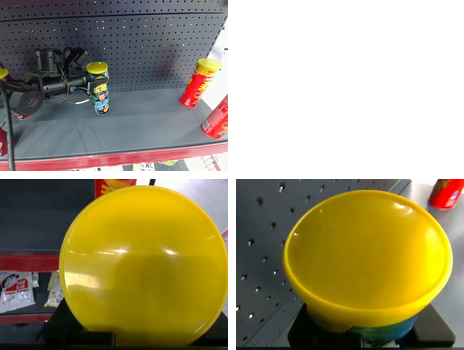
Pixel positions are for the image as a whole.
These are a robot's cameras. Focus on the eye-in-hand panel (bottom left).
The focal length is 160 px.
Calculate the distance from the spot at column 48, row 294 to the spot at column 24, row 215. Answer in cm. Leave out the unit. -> 41.9
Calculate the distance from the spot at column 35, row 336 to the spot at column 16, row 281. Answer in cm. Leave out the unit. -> 47.2
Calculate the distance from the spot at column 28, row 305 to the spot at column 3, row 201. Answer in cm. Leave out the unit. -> 43.2
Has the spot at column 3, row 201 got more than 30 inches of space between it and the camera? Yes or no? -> no
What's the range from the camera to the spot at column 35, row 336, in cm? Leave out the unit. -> 96.1
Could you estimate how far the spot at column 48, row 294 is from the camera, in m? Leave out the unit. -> 0.701
